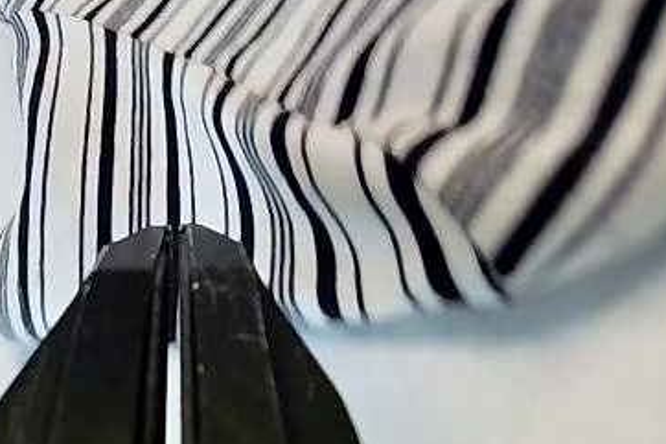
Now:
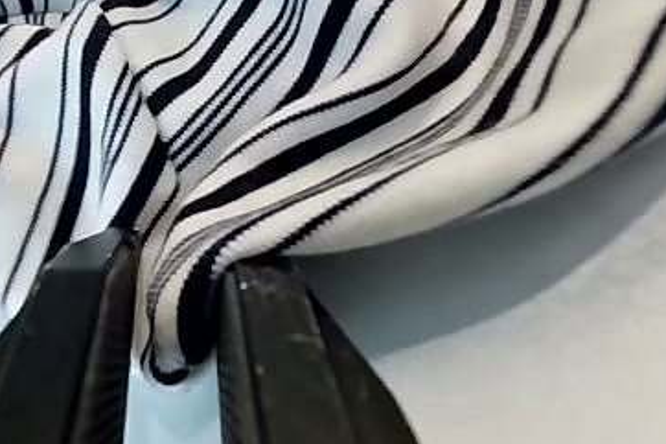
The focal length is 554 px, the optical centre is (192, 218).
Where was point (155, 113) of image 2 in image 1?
moved
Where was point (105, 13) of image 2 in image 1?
moved
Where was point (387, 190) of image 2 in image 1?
moved
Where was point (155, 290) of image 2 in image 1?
moved
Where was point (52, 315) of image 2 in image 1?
on the gripper
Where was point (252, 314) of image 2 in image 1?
on the gripper
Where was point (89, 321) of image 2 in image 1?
on the gripper
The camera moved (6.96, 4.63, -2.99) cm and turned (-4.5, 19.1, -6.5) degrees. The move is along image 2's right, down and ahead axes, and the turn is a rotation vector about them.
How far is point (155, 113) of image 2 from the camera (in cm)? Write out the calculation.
Same point in image 1: it moved, so can't triangulate
Estimated depth ≈ 10.9 cm
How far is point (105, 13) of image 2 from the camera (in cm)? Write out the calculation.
Same point in image 1: it moved, so can't triangulate
Estimated depth ≈ 11.9 cm
